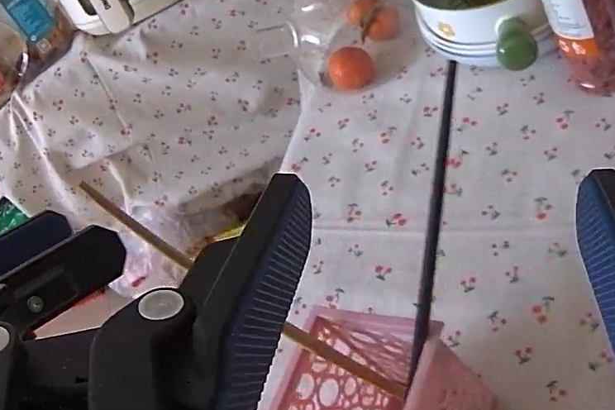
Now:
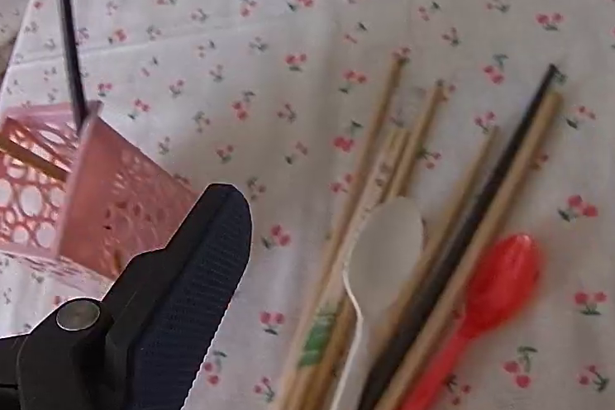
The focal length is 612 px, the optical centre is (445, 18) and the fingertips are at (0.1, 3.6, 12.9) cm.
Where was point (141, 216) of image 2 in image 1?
out of view
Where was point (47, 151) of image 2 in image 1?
[349, 347]
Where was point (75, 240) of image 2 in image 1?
out of view
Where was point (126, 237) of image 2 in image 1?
out of view
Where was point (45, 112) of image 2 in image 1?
[366, 321]
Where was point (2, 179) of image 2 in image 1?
[306, 374]
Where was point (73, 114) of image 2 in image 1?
[413, 334]
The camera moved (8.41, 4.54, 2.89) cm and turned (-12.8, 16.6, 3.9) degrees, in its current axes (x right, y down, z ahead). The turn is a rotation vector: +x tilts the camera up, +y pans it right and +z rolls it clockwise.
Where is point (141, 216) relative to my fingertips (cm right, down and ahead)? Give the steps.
Same point in image 1: out of view, so can't triangulate
Depth ≈ 26.2 cm
Right of the camera ≈ -14.9 cm
Down from the camera ≈ 9.7 cm
From the fingertips = (right, down, depth) - fingertips = (-14.9, 9.7, 26.2) - (0.1, 3.6, 12.9) = (-15.0, 6.1, 13.3) cm
Between the fingers? no
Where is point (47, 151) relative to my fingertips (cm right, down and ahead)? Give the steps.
Same point in image 1: (349, 347)
Lens distortion: too large to triangulate
Depth ≈ 26.9 cm
Right of the camera ≈ -21.2 cm
Down from the camera ≈ 7.1 cm
From the fingertips = (right, down, depth) - fingertips = (-21.2, 7.1, 26.9) - (0.1, 3.6, 12.9) = (-21.3, 3.5, 14.0) cm
Between the fingers? no
